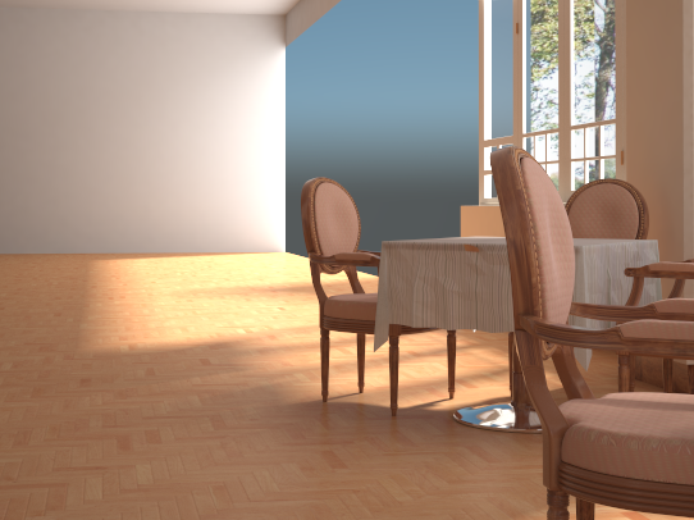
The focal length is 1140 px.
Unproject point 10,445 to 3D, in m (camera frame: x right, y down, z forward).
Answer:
(-1.14, 0.63, 3.83)

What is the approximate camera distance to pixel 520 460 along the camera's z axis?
369 centimetres

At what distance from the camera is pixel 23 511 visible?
3015 mm

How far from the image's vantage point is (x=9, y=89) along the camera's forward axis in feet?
59.2

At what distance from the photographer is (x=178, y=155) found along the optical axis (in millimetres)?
18666

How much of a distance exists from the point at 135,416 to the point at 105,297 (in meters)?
5.58

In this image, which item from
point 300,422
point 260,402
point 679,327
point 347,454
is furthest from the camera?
point 260,402

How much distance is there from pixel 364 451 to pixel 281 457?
0.29 metres

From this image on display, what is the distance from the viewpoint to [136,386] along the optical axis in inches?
200

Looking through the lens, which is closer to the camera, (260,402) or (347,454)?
(347,454)

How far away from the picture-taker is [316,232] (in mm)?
4692

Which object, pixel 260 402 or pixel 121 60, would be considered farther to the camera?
pixel 121 60

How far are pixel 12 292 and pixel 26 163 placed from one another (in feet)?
27.4

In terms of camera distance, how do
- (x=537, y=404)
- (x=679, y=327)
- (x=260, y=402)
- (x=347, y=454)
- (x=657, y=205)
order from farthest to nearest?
1. (x=657, y=205)
2. (x=260, y=402)
3. (x=347, y=454)
4. (x=537, y=404)
5. (x=679, y=327)

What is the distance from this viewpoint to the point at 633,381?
5006mm

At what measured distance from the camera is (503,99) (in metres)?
8.51

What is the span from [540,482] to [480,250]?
3.02 feet

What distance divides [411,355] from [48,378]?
1.97m

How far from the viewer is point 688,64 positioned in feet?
16.1

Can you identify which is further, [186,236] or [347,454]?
[186,236]

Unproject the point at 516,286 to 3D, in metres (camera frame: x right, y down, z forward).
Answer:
(0.30, 0.05, 2.06)

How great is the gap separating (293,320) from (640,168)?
129 inches

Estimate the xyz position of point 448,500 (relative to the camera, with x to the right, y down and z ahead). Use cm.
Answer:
(28, 66, 320)
